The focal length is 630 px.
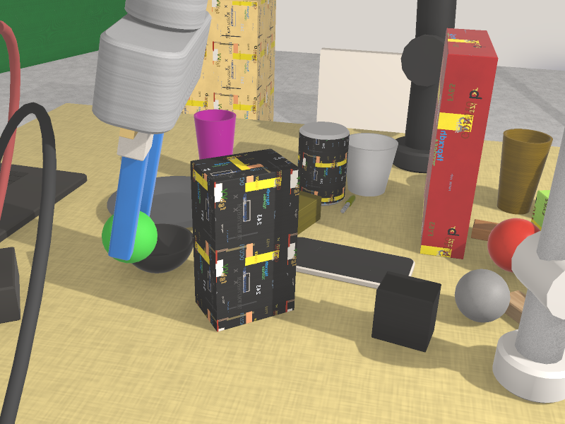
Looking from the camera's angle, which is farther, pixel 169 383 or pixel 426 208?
pixel 426 208

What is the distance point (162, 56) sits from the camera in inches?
13.10

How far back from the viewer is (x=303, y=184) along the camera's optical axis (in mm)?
933

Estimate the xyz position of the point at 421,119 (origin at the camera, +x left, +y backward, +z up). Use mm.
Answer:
(-233, -1051, 155)

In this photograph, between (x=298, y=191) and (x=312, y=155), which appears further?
(x=312, y=155)

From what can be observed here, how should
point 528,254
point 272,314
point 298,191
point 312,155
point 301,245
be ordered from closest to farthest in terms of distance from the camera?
point 528,254 < point 298,191 < point 272,314 < point 301,245 < point 312,155

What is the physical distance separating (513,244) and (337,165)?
279 millimetres

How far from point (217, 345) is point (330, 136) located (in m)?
0.38

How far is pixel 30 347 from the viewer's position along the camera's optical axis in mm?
315

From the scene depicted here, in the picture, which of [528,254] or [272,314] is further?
[272,314]

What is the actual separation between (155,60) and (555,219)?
1.154ft

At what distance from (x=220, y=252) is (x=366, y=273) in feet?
0.70

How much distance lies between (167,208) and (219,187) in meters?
0.34

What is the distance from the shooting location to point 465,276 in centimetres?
67.0

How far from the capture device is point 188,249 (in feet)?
2.42

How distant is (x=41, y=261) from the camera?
1.074ft

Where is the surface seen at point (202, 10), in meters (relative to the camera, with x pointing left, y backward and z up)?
(0.048, -0.377, 0.121)

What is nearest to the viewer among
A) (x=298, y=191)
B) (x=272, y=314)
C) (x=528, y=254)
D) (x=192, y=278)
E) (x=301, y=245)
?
(x=528, y=254)

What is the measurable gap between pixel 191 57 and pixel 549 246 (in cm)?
33.7

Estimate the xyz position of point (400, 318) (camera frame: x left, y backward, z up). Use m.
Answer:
(-0.117, -0.623, -0.105)

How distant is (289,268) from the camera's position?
66.1cm

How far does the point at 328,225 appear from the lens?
2.889 feet

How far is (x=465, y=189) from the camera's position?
30.03 inches
